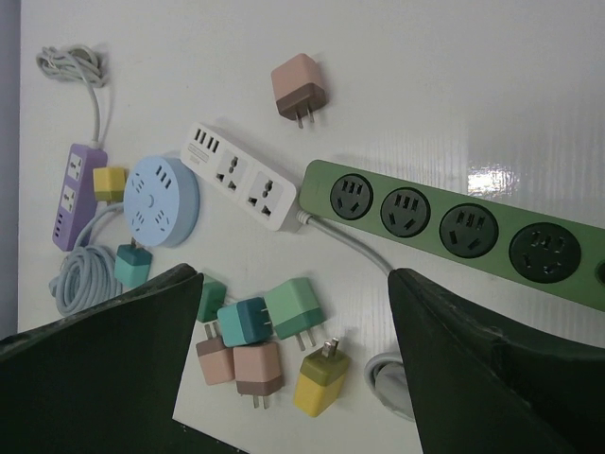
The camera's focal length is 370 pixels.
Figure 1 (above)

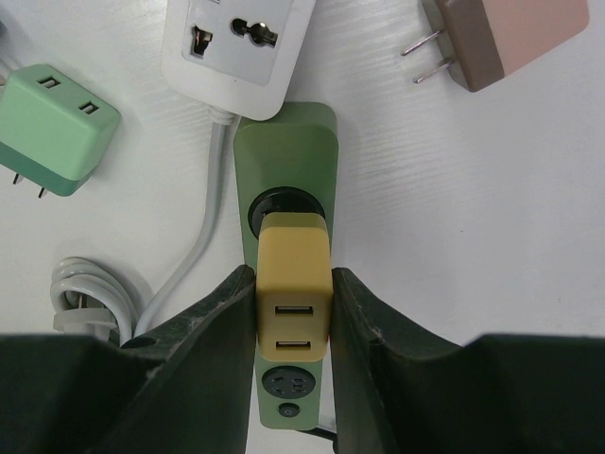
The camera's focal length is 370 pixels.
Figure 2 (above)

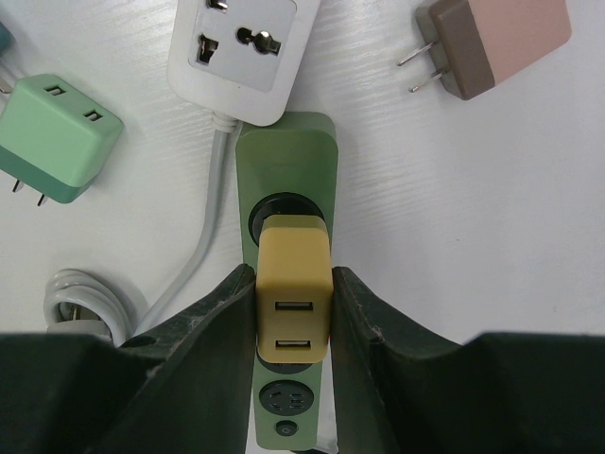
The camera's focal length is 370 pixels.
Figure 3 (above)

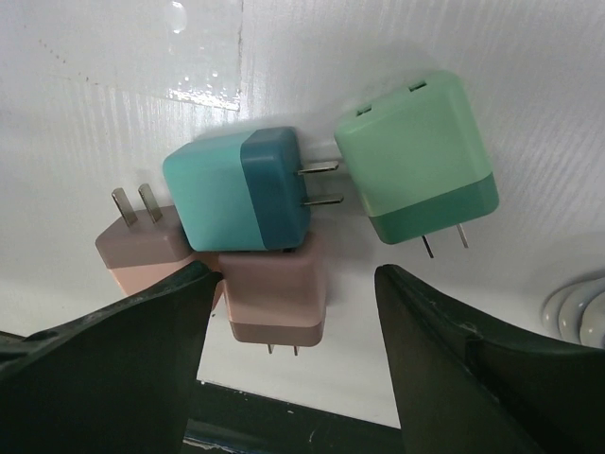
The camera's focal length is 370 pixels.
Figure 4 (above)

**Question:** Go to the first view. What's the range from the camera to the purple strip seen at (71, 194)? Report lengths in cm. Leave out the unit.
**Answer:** 53.5

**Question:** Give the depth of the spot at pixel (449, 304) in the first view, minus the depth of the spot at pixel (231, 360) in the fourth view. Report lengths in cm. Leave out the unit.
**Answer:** -11.6

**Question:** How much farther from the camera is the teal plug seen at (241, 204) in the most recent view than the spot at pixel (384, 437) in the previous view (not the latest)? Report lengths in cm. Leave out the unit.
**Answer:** 6.5

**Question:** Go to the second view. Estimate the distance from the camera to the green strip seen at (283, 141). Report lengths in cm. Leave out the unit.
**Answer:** 15.4

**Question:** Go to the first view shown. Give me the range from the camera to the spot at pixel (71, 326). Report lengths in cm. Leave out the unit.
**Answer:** 7.9

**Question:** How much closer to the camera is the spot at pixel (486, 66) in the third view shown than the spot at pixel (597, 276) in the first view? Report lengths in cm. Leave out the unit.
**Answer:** 6.5

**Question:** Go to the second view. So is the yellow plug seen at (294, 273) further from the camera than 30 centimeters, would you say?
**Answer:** nope

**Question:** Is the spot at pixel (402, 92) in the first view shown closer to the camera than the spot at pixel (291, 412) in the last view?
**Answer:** nope

